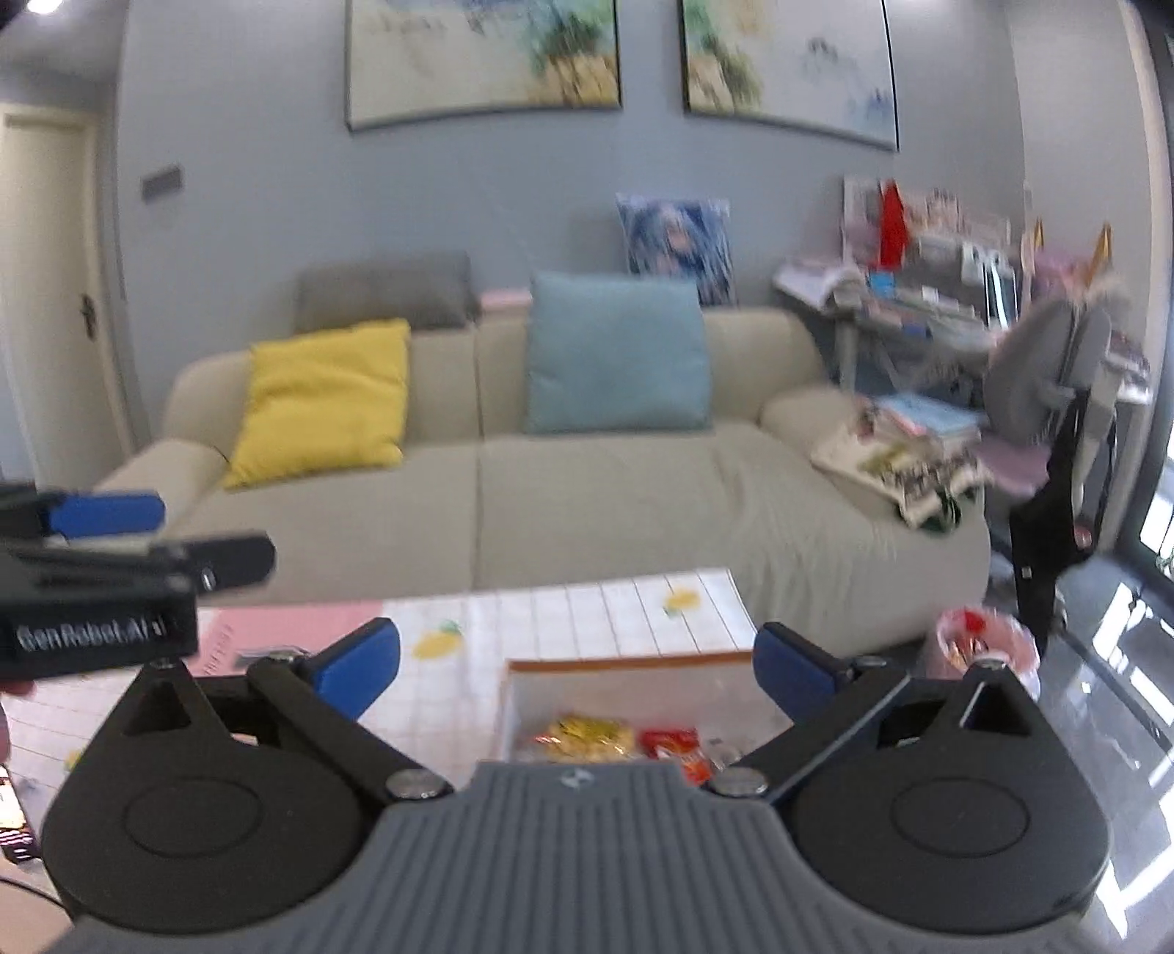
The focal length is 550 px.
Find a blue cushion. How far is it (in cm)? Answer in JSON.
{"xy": [617, 349], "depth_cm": 129.0}
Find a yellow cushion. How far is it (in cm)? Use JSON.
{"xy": [328, 395], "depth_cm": 118.9}
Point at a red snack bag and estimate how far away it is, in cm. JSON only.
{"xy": [662, 743], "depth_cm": 50.7}
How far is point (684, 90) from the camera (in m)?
1.275
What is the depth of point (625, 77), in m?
1.255
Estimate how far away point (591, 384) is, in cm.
128.6
